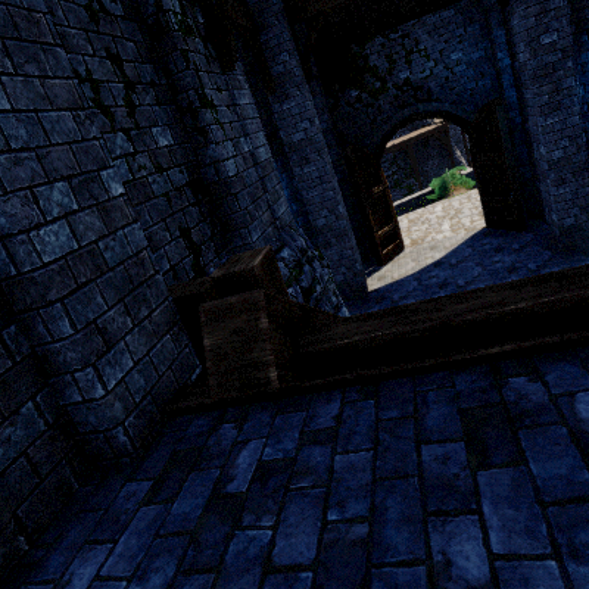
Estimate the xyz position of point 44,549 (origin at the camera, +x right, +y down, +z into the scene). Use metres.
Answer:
(-1.14, 1.16, 2.17)

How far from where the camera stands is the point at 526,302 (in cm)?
234

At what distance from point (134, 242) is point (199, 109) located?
88.5 inches

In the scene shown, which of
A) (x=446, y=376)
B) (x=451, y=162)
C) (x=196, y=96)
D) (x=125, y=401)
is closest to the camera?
(x=446, y=376)

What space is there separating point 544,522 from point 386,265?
12.4 metres

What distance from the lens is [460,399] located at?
2.21m

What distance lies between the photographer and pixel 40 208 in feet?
7.64

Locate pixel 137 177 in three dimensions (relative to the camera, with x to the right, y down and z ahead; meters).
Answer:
(-1.28, -0.96, 3.76)

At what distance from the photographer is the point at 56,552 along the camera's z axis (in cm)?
212

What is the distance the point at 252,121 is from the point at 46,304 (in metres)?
4.49

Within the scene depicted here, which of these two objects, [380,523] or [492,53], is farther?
[492,53]

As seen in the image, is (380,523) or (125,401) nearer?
(380,523)

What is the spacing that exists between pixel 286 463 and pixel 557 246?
10.7 metres

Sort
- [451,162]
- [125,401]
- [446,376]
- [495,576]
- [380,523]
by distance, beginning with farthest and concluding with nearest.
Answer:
[451,162]
[125,401]
[446,376]
[380,523]
[495,576]

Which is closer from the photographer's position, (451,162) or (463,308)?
(463,308)

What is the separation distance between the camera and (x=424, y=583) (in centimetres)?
147

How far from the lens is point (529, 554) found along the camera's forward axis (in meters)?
1.45

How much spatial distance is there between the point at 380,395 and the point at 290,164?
933cm

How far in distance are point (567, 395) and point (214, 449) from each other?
5.47 ft

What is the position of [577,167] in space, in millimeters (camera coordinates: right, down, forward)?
(5905, -2685, 9901)

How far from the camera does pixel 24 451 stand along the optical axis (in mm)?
2283

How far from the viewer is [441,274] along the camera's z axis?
11728mm

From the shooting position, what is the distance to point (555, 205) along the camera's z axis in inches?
404
